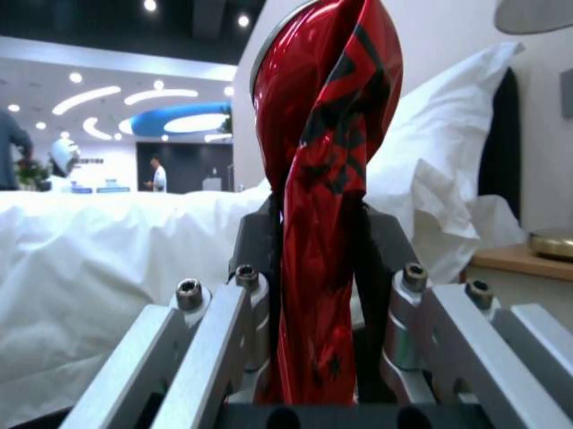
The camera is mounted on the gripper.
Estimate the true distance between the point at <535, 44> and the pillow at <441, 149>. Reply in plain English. The segment joining the point at <535, 44> and the pillow at <441, 149> has a length of 327 millimeters.
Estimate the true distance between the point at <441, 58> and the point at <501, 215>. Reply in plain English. The segment joining the point at <441, 58> and the point at <501, 215> has a length of 488 millimeters.
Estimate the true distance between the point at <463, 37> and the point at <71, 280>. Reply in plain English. The segment joining the point at <463, 37> and the point at <71, 280> has a length of 1134 millimeters.
